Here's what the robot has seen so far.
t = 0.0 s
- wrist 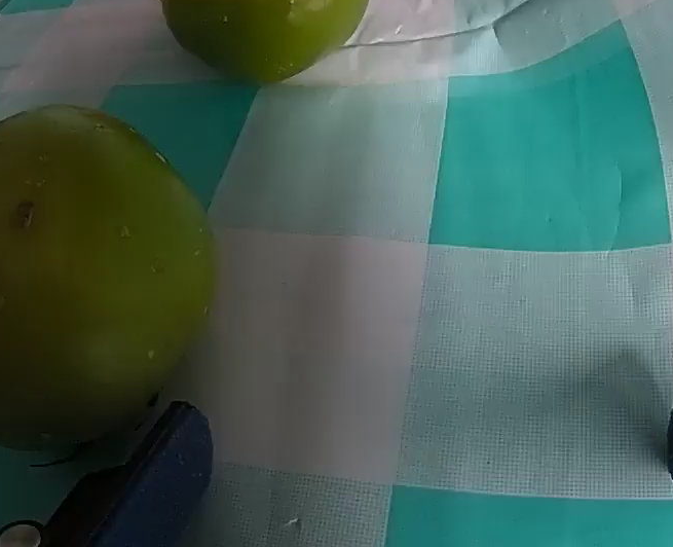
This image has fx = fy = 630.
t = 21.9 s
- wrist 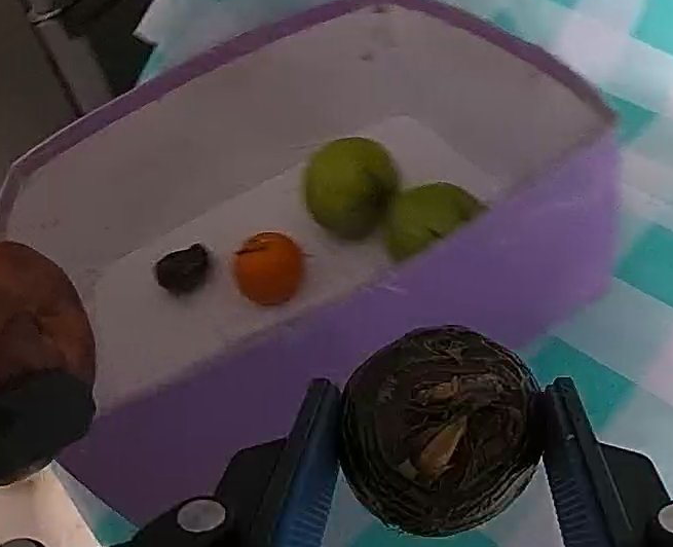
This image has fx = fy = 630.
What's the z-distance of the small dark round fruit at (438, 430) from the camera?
0.101 m.

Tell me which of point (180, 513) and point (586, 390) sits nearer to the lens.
Point (180, 513).

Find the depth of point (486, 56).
0.355 m.

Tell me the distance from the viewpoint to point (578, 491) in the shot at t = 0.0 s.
0.110 m.

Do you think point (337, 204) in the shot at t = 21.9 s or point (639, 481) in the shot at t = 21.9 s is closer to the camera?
Point (639, 481) in the shot at t = 21.9 s.

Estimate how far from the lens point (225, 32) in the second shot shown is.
0.431 m.

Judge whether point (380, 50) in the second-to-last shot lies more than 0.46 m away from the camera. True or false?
False.

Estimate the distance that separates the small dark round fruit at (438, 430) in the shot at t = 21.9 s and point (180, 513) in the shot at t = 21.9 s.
0.044 m.

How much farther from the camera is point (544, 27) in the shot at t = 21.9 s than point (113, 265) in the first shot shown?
0.381 m.

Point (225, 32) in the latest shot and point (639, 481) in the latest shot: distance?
0.424 m.

